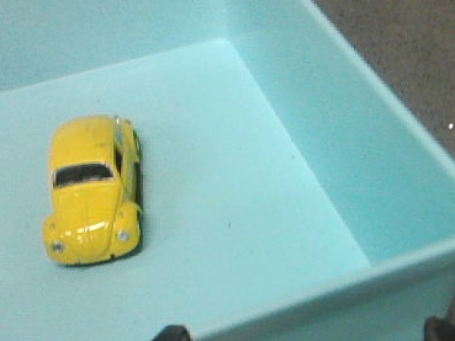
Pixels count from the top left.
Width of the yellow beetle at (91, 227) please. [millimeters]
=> Roughly 43 mm.
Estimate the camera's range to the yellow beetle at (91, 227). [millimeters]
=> Roughly 297 mm from the viewpoint.
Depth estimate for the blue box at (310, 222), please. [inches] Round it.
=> That's 13 in.
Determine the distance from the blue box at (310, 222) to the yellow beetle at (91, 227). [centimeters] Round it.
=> roughly 11 cm
